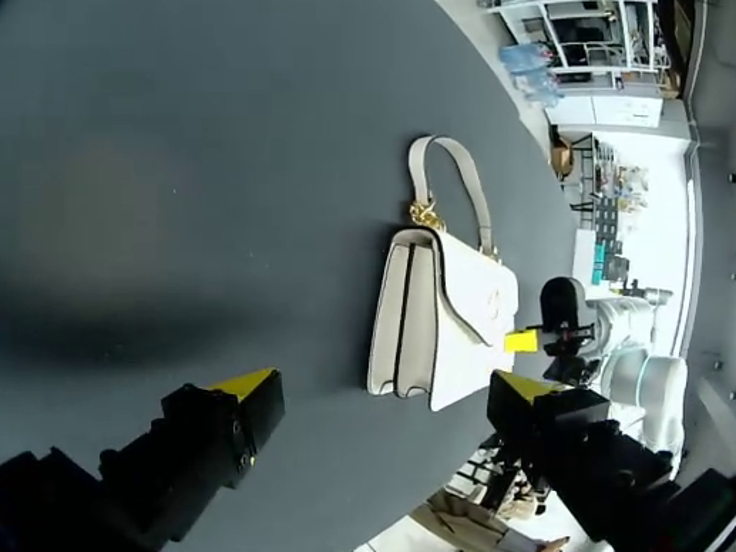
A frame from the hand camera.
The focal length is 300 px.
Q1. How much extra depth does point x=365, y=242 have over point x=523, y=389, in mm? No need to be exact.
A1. Approximately 144 millimetres.

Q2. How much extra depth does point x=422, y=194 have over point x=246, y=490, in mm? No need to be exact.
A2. Approximately 89 millimetres.

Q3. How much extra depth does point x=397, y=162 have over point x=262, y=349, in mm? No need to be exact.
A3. Approximately 65 millimetres.

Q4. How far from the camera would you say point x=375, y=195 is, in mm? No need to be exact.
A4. About 230 millimetres.

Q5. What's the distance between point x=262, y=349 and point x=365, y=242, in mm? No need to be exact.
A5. I get 109 millimetres.

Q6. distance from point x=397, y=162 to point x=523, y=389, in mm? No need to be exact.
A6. Roughly 208 millimetres in a straight line.

